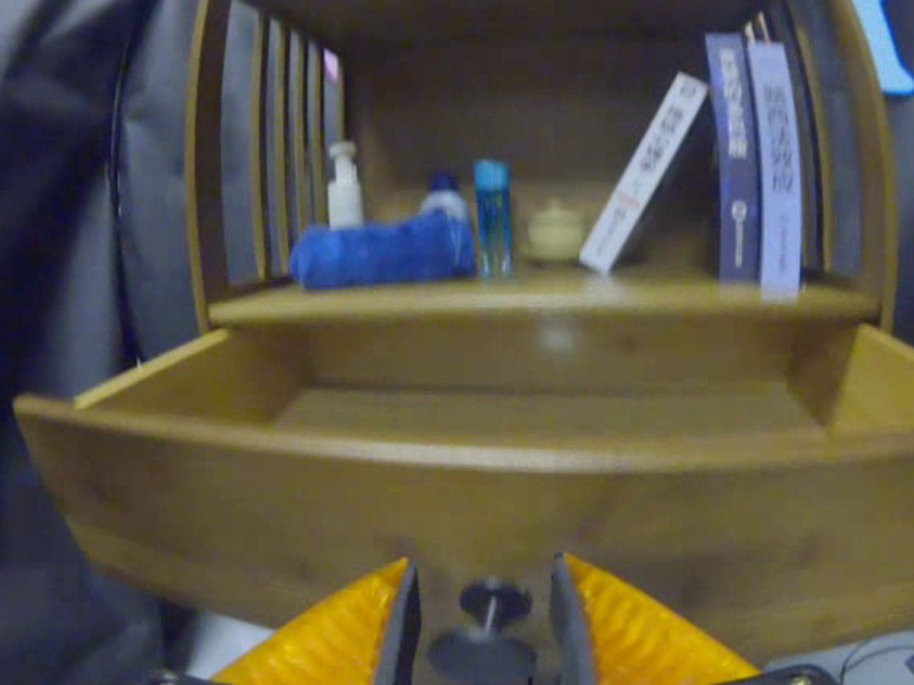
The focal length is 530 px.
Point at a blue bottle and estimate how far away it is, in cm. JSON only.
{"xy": [493, 219], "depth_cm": 58.7}
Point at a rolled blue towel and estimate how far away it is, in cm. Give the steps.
Pixel: (380, 251)
Edges: (290, 257), (472, 242)
Span in pixels = sqrt((472 - 290)**2 + (257 - 242)**2) = 183 px
True span ~ 16.5 cm
Depth = focal length * true span / span in pixels = 530 * 16.5 / 183 = 47.8 cm
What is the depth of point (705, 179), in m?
0.602
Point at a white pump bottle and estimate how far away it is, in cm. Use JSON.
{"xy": [343, 187], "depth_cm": 58.3}
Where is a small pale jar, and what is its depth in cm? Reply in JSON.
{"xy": [555, 232], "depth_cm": 56.1}
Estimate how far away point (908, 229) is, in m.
0.627
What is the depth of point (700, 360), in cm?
45.2
